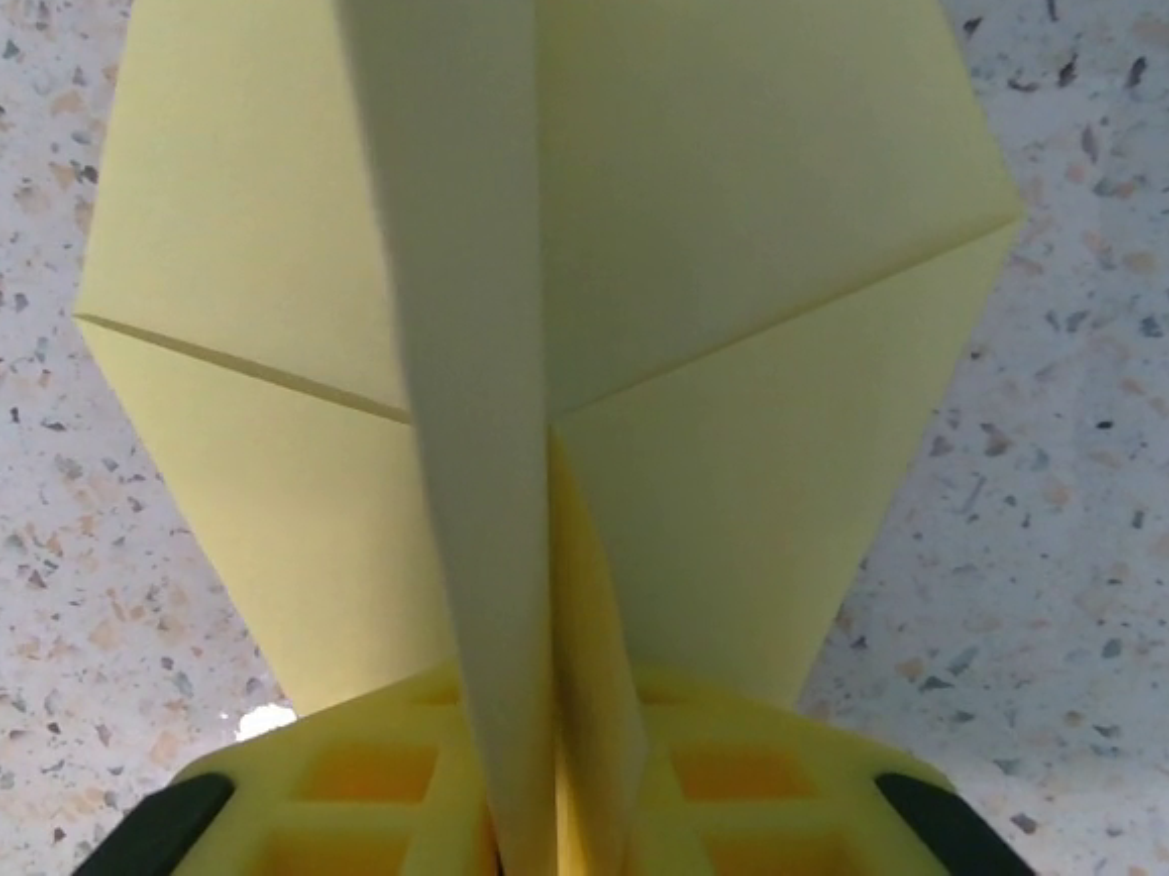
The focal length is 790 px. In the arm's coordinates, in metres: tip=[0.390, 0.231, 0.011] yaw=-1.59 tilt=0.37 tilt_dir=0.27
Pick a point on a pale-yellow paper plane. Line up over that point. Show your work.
Pale-yellow paper plane: at (737, 210)
Where the gripper would land: (549, 693)
Gap right in the image ≈ 0.020 m
Gap up in the image ≈ 0.053 m
Image right, in the arm's axes = (cos(yaw), sin(yaw)) = (cos(-1.59), sin(-1.59)) = (-0.019, -1.000)
Image up, in the arm's axes = (-sin(yaw), cos(yaw)) = (1.000, -0.019)
Move = gap right * image right + gap up * image up = 0.020 * (-0.019, -1.000) + 0.053 * (1.000, -0.019) = (0.053, -0.021) m
Target = tip + move = (0.390, 0.231) + (0.053, -0.021) = (0.443, 0.210) m
Length of the move = sqrt(0.053^2 + (-0.021)^2) = 0.057 m
Lined up before moving (within 0.02 m)? 0.057 >= 0.02, so no
